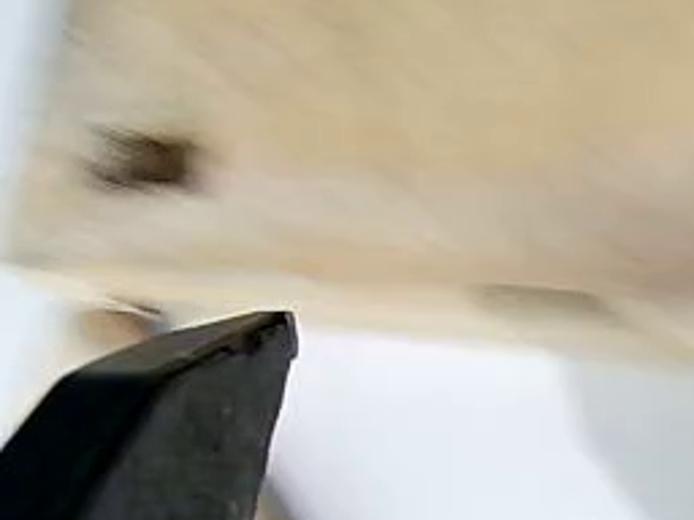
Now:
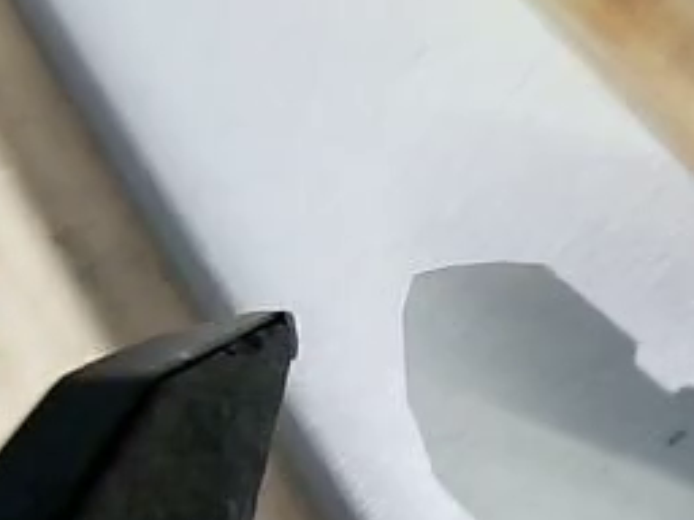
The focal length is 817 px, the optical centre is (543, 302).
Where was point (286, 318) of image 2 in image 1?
on the gripper
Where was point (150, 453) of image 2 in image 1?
on the gripper
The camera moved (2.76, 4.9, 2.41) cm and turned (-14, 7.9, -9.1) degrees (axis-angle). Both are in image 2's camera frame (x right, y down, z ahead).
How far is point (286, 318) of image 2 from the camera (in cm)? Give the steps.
In image 1: it moves with the camera, so can't triangulate
Depth ≈ 9.5 cm
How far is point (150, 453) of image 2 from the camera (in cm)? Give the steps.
In image 1: it moves with the camera, so can't triangulate
Depth ≈ 6.8 cm
